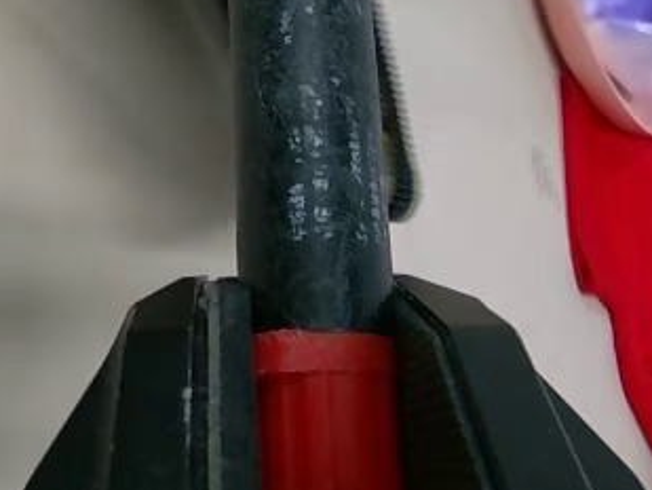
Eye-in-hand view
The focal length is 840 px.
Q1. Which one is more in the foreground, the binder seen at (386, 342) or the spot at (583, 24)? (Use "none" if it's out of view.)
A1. none

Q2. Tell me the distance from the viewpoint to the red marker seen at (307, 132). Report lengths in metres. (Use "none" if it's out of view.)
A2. 0.094m

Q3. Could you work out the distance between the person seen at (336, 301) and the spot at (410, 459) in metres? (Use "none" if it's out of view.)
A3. none

